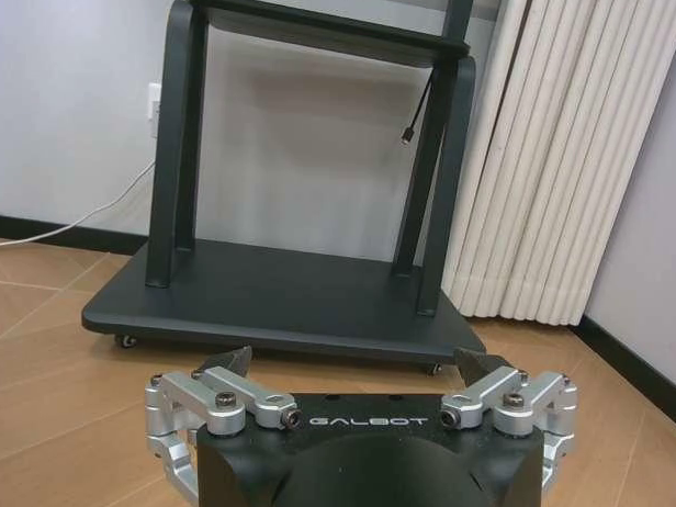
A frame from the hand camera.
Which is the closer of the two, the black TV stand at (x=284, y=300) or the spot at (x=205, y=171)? the black TV stand at (x=284, y=300)
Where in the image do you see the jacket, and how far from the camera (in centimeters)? not found
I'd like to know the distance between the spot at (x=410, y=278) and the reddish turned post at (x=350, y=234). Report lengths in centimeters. not in the image
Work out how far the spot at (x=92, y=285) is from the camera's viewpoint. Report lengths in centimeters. 93.3 cm
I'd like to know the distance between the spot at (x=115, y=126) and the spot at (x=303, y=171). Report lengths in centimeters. 45.9 cm
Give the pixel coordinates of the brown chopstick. not in the image
